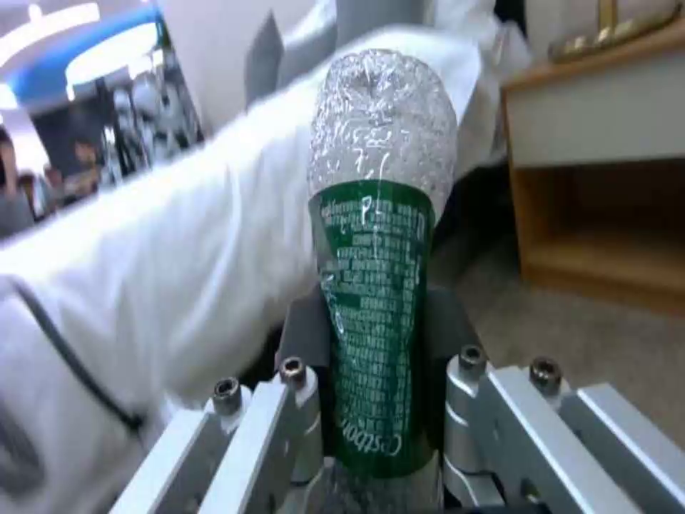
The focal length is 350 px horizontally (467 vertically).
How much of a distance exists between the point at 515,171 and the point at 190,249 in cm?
79.0

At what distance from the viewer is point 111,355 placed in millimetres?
466

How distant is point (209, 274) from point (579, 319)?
82.7cm

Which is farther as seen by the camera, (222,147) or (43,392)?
(222,147)

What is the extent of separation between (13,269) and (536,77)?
0.957 meters

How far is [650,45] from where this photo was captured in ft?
2.013

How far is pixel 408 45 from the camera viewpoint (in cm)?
75.5

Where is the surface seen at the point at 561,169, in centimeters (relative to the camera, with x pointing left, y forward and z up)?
(-64.7, 102.6, 18.4)

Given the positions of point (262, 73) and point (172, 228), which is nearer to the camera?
point (172, 228)

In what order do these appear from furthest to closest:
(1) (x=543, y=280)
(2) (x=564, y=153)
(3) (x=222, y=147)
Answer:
(1) (x=543, y=280) > (2) (x=564, y=153) > (3) (x=222, y=147)

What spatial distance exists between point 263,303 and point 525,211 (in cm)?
74.3

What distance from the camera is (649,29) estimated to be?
66.4cm

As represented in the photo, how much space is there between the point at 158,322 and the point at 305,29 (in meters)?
1.283

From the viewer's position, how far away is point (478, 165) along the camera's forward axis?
91.0 cm

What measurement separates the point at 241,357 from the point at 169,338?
130mm

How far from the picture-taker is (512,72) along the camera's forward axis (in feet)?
3.235

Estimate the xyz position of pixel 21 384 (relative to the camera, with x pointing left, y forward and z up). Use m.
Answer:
(0.383, 0.417, -0.118)

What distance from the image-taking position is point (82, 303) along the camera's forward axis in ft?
1.473

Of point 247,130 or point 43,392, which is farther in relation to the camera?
point 247,130

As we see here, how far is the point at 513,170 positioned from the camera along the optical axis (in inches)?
35.42

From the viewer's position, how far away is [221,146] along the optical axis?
59.0 centimetres

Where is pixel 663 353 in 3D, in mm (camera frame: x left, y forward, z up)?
(-636, 686, -149)

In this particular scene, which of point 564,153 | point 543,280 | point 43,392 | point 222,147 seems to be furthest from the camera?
point 543,280
